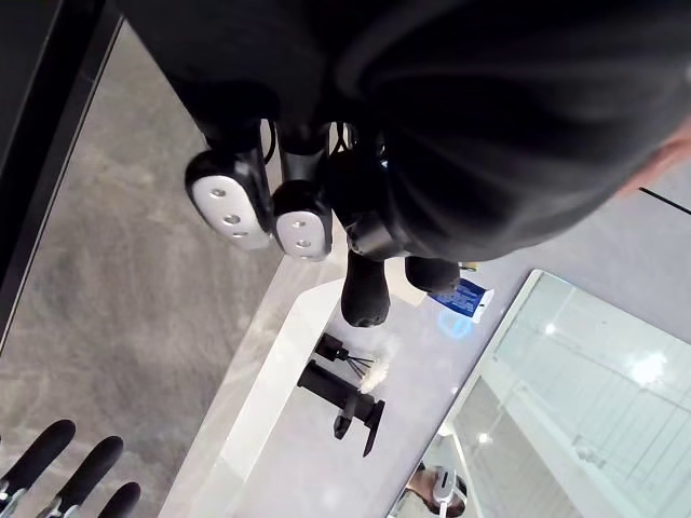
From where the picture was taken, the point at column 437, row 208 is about 70 millimetres away.
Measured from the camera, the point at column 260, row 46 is 60 millimetres away.
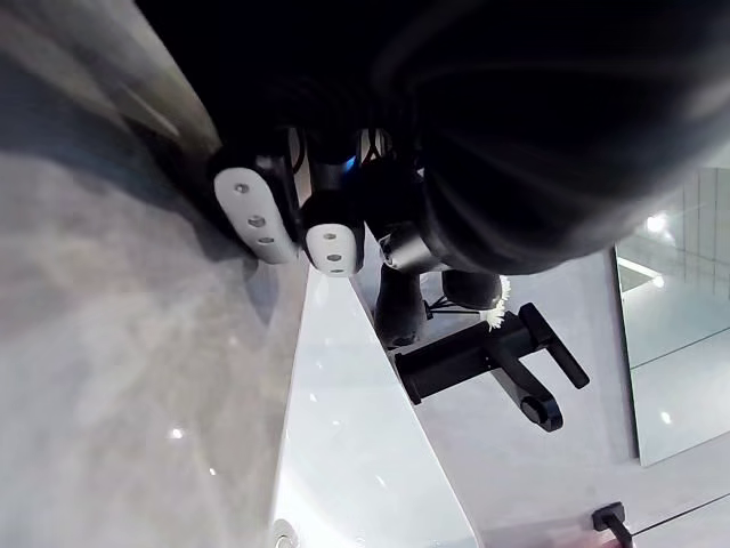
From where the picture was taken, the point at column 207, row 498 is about 71 millimetres away.
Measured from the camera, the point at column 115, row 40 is 67 millimetres away.
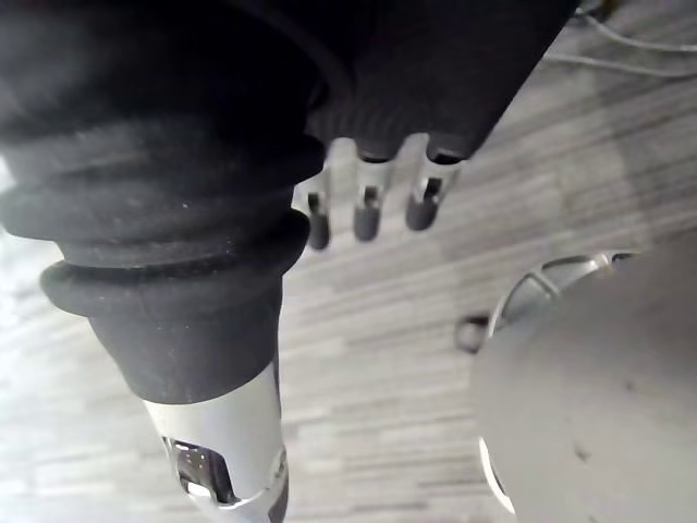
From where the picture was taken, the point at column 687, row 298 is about 77 millimetres away.
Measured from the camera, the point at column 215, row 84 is 44 millimetres away.
